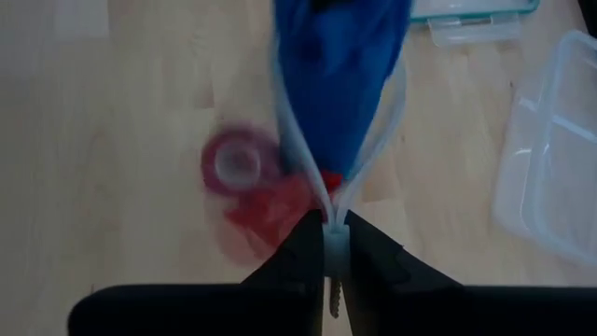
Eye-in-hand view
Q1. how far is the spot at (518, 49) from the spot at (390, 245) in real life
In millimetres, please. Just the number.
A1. 434

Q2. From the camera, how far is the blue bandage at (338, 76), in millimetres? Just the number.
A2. 94

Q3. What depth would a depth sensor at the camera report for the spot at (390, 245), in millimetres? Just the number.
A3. 76

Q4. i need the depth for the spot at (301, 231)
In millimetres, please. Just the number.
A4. 84

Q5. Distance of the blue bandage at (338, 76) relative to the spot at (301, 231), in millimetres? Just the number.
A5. 48

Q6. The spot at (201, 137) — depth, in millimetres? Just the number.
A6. 273

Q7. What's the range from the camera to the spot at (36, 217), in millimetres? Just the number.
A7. 232

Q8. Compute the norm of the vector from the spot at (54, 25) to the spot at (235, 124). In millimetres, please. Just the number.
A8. 178

